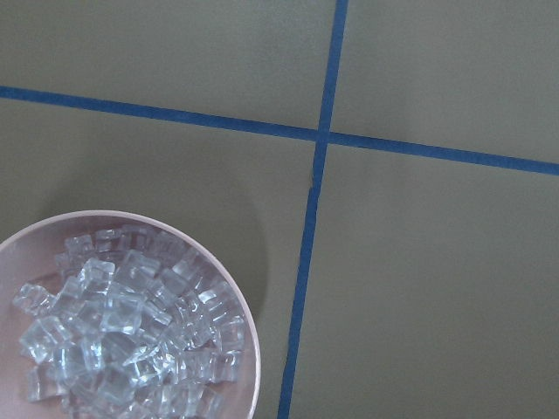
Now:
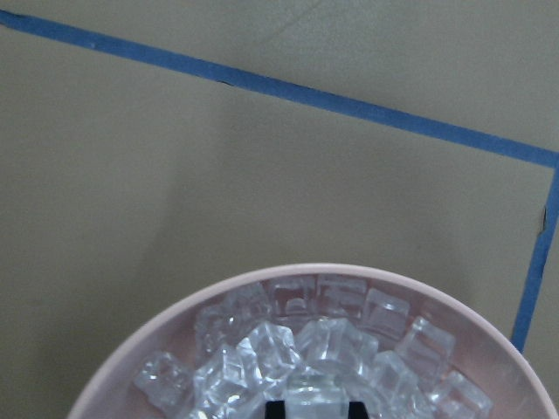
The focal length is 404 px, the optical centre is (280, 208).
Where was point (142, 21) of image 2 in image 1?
[17, 71]
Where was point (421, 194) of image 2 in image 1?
[221, 168]
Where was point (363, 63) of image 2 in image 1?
[169, 82]
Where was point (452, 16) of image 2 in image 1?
[227, 43]
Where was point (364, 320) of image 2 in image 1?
[150, 251]
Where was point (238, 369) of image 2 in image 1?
[75, 287]
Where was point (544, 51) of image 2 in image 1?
[297, 60]
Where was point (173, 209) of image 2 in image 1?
[50, 195]
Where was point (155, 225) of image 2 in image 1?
[39, 208]
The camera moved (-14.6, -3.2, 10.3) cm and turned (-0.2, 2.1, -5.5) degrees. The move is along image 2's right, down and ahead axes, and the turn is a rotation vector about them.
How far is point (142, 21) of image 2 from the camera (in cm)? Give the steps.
Same point in image 1: (17, 71)
Lens distortion: small
Corrected for the turn = (17, 71) rotated by (0.2, -2.1, 5.5) degrees = (10, 40)
Disparity in x = 10 - 142 = -132 px
Pixels from centre = 10 - 280 = -270 px
Depth = (focal length · move right - pixels from centre · move ahead) / disparity = (404 · (-14.6) - (-270) · 10.3) / (-132) = (-5898.4 - (-2781)) / (-132) = -3117.4 / (-132) = 23.6 cm
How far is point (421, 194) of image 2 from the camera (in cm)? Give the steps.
Same point in image 1: (221, 168)
Lens distortion: small
Corrected for the turn = (221, 168) rotated by (0.2, -2.1, 5.5) degrees = (210, 160)
Disparity in x = 210 - 421 = -211 px
Pixels from centre = 210 - 280 = -70 px
Depth = (focal length · move right - pixels from centre · move ahead) / disparity = (404 · (-14.6) - (-70) · 10.3) / (-211) = (-5898.4 - (-721)) / (-211) = -5177.4 / (-211) = 24.5 cm
